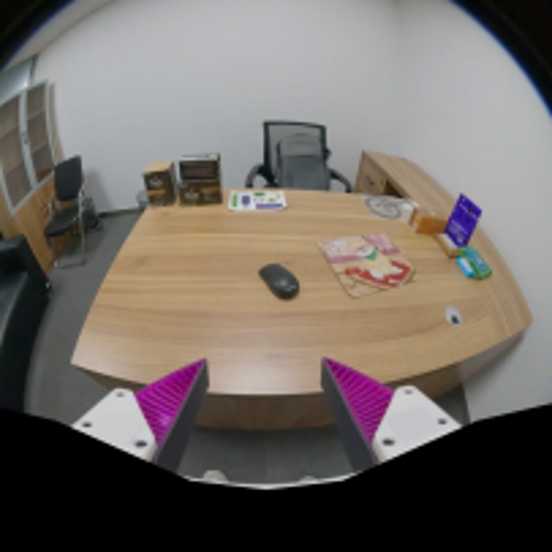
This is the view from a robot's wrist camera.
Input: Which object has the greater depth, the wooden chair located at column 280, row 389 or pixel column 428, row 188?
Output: not in view
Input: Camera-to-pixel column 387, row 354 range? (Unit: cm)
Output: 44.0
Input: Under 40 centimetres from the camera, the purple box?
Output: no
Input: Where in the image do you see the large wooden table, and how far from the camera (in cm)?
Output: column 194, row 311, 48.6 centimetres
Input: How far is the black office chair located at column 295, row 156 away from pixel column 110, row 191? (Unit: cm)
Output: 181.8
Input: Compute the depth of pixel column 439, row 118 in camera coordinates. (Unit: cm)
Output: 103.4
